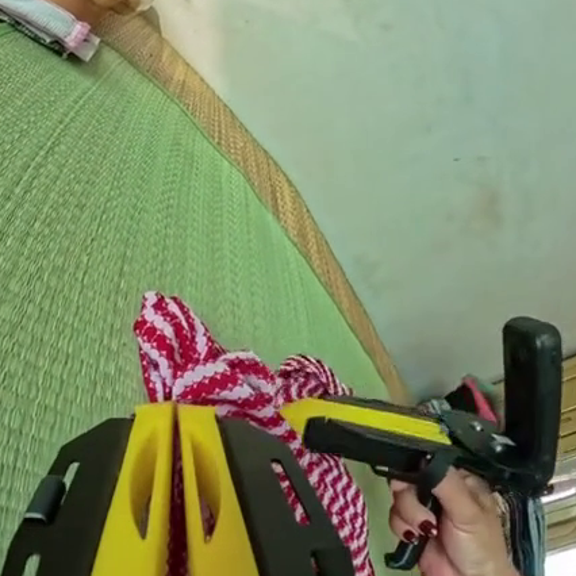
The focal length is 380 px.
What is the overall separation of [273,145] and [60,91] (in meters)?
0.829

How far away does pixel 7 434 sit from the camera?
143 millimetres

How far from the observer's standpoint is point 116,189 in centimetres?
35.3

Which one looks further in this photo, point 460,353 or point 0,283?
point 460,353

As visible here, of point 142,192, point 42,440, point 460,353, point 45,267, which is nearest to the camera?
point 42,440

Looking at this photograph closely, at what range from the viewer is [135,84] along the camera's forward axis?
539mm

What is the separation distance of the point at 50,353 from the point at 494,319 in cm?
199.1

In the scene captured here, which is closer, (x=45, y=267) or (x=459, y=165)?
(x=45, y=267)

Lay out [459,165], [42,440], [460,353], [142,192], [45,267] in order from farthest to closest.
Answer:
[460,353] > [459,165] > [142,192] > [45,267] > [42,440]

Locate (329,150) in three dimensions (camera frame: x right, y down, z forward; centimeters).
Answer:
(13.5, -41.1, 117.4)

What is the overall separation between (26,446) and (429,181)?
1.361 meters

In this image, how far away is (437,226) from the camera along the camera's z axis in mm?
1420

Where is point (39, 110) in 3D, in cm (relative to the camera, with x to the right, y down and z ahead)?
(-20.7, -18.3, 30.0)

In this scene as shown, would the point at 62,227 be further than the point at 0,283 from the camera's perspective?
Yes

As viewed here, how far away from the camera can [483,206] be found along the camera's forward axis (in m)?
1.370

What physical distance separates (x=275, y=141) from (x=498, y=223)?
2.898ft

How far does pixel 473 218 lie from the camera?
1406mm

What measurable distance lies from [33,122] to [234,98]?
2.662ft

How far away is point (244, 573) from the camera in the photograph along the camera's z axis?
60 millimetres

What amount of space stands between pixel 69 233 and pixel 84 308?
6.6cm

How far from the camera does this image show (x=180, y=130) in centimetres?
59.7

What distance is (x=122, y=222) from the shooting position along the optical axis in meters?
0.333

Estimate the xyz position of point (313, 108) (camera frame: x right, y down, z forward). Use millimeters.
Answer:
(90, -499, 1070)
